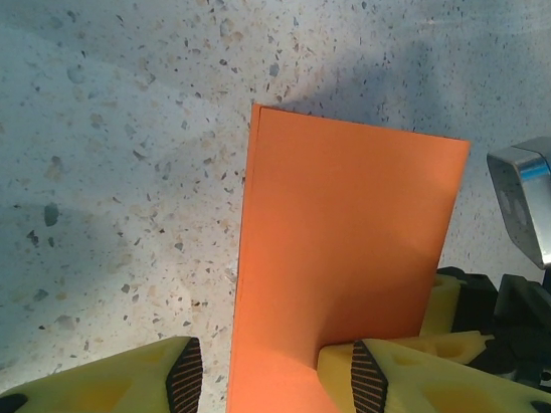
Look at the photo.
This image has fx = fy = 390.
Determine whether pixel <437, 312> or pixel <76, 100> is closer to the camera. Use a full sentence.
Of pixel <437, 312> and pixel <76, 100>, the one in front from the camera's view is pixel <76, 100>.
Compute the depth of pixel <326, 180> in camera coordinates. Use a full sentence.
The estimated depth of pixel <326, 180> from the camera is 14.1 cm.
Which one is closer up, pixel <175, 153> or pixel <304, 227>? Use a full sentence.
Looking at pixel <175, 153> and pixel <304, 227>, what sits nearer the lens is pixel <175, 153>.
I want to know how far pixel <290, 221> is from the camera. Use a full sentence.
Pixel <290, 221> has a depth from the camera of 14.3 cm.
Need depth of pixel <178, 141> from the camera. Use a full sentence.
Seen from the camera, pixel <178, 141> lies at a depth of 11.4 cm.
